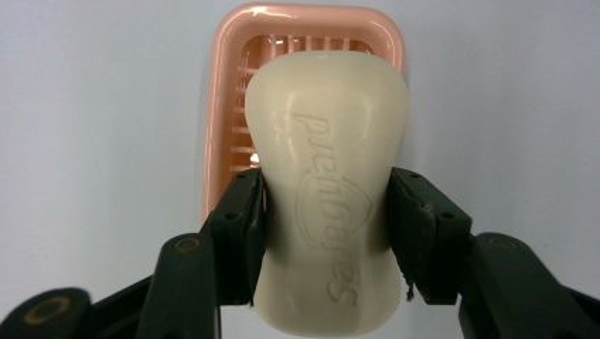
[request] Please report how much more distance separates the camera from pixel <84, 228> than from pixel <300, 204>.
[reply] around 112 millimeters
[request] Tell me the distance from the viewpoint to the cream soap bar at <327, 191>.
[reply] around 84 millimeters
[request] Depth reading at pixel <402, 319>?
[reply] around 175 millimeters
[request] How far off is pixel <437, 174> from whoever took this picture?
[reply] around 166 millimeters
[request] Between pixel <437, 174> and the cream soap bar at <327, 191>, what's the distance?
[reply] around 106 millimeters
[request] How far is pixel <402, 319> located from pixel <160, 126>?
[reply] around 182 millimeters
